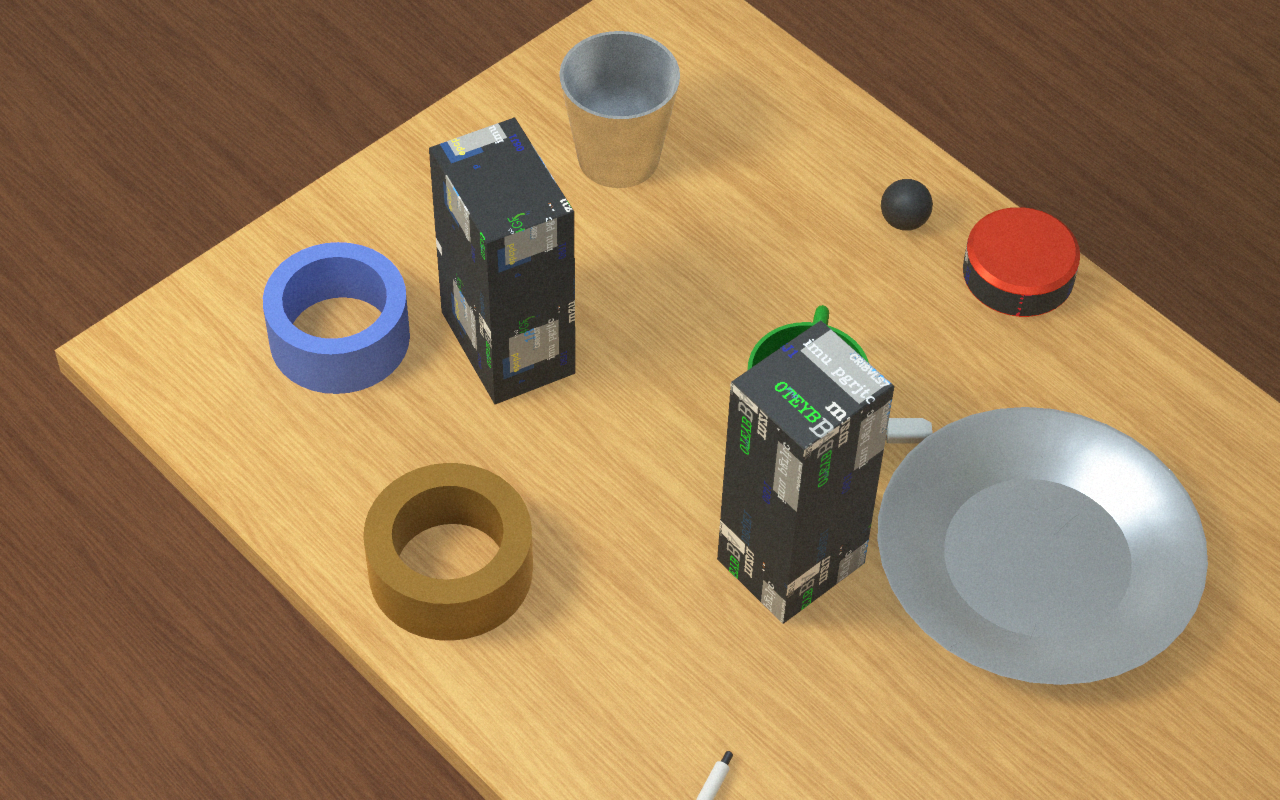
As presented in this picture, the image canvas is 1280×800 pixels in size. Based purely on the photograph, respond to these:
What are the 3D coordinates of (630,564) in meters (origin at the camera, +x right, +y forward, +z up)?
(-0.007, 1.737, -0.115)

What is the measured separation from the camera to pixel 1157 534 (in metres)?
1.745

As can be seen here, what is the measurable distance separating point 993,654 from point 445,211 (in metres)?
0.486

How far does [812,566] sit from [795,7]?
1391mm

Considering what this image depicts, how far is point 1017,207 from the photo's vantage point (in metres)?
1.894

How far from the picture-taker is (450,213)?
1728 millimetres

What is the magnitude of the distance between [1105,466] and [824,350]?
0.977 ft

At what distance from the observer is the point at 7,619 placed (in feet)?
7.971

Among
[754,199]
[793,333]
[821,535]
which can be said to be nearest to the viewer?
[821,535]

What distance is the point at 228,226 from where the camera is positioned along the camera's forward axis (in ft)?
8.950

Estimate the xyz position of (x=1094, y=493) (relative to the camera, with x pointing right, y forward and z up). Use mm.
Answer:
(324, 1772, -67)

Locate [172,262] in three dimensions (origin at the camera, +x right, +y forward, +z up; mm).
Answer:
(-507, 2697, 149)

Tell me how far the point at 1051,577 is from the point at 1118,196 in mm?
1128

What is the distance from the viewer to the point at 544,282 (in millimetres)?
1730

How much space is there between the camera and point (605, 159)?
190.8cm

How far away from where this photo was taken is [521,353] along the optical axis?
1.782m

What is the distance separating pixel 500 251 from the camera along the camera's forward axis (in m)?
1.680

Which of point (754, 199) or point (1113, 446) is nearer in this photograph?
point (1113, 446)

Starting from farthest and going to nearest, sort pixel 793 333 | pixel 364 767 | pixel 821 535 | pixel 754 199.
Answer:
1. pixel 364 767
2. pixel 754 199
3. pixel 793 333
4. pixel 821 535

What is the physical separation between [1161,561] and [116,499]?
1.187 meters

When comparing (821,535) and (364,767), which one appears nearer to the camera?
(821,535)

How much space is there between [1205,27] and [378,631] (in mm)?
1609

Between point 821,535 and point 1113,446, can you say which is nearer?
point 821,535
